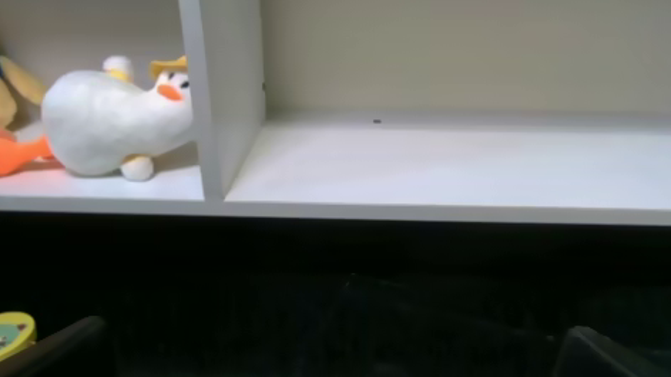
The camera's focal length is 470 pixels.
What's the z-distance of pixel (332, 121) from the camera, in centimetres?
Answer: 45.9 cm
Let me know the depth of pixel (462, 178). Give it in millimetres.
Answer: 350 mm
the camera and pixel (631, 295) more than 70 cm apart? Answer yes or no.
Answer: no
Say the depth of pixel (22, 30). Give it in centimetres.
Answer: 42.1 cm
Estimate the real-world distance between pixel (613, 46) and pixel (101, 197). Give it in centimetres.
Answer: 46.5 cm
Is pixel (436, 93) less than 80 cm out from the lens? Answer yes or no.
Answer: yes
